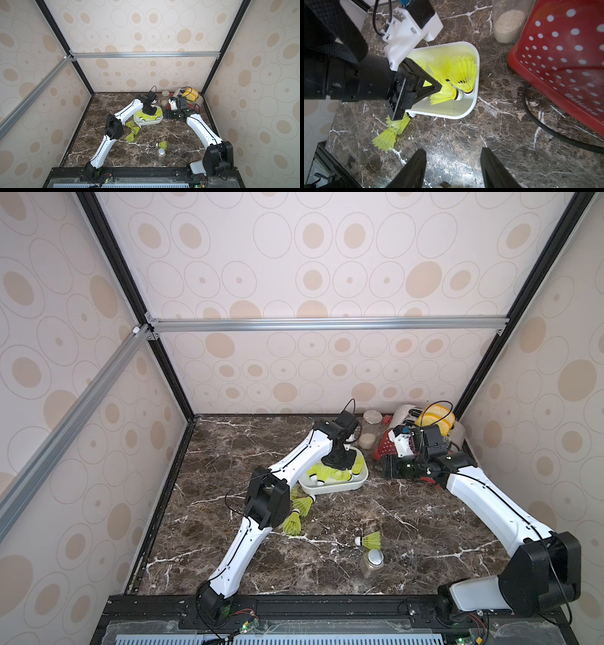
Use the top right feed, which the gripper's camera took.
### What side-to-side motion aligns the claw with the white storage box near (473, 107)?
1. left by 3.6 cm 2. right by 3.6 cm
2. right by 3.6 cm

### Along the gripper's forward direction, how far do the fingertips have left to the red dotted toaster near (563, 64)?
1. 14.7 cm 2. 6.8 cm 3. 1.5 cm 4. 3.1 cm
2. 6.8 cm

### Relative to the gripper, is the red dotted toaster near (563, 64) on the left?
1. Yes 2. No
2. No

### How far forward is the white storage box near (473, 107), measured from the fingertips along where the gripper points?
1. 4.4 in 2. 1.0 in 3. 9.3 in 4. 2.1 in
1. 4.4 in

